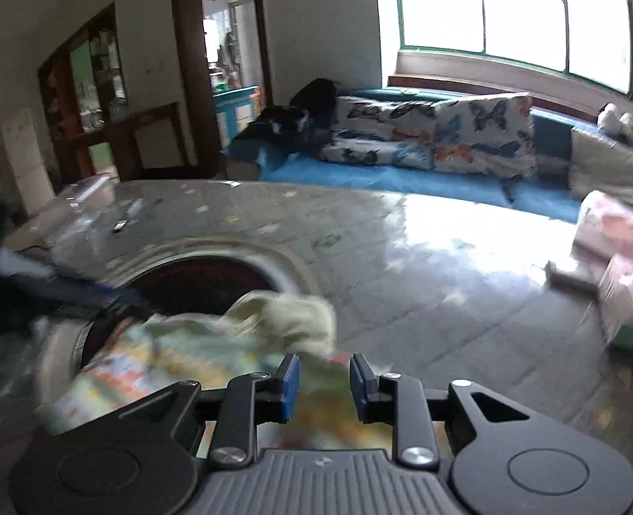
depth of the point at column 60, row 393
8.6 inches
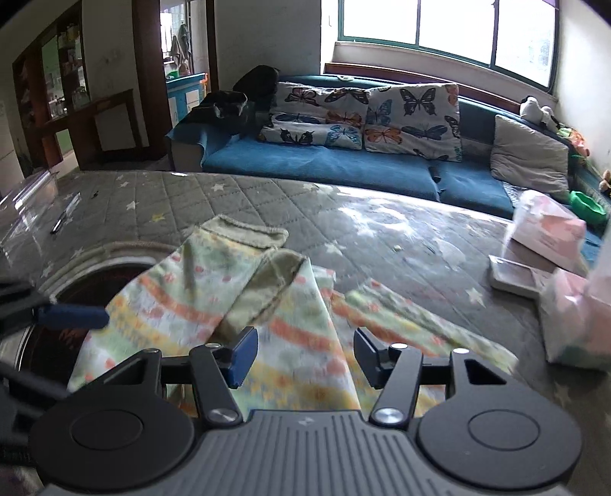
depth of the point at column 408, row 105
54.2 inches
